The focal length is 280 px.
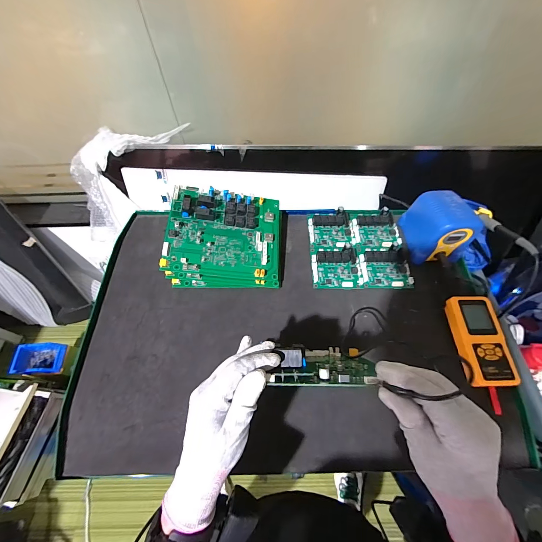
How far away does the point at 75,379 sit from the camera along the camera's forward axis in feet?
1.40

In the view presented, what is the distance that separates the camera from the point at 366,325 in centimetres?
47.9

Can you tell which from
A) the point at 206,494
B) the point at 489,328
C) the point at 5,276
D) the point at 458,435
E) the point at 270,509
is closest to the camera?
the point at 458,435

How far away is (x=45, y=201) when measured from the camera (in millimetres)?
1019

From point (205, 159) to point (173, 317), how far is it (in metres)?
0.56

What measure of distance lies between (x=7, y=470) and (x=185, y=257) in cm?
88.5

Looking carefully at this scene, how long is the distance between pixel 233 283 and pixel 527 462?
0.50m

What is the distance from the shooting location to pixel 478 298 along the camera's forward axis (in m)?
0.48

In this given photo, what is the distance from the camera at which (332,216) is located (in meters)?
0.58

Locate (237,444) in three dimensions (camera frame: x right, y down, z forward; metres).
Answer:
(-0.029, 0.150, 0.238)

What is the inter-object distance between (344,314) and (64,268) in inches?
47.05

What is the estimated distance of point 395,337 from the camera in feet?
1.53

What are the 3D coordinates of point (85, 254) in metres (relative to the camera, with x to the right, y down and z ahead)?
(-0.834, -0.076, 1.237)

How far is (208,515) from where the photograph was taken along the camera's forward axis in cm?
23.2

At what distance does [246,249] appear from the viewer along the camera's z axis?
503 mm

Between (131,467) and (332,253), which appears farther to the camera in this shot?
(332,253)

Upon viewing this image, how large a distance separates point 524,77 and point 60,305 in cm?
222.4

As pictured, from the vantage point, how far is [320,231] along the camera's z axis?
22.63 inches

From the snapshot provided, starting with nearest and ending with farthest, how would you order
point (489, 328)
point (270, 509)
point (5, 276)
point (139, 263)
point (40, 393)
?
point (270, 509), point (489, 328), point (139, 263), point (40, 393), point (5, 276)

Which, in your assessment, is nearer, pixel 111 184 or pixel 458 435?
pixel 458 435

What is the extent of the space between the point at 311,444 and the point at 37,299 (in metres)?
1.30

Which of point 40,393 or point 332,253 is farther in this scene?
point 40,393

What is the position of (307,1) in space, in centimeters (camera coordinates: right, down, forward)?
(21.0, -157.2, 160.5)
